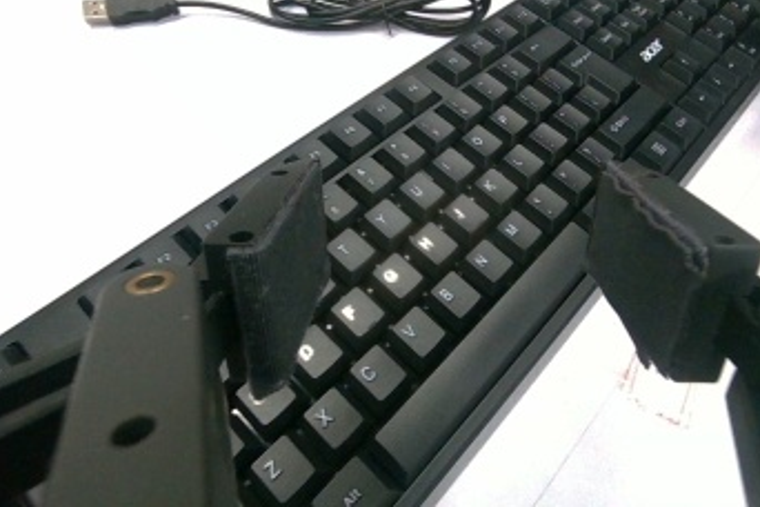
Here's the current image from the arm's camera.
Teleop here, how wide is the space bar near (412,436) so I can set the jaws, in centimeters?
1.6 cm.
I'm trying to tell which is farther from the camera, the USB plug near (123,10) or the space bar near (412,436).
The USB plug.
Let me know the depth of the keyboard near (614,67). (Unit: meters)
0.239 m.
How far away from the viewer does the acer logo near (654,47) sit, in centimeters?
25.8 cm.
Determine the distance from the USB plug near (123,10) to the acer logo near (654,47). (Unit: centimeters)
28.2 cm.
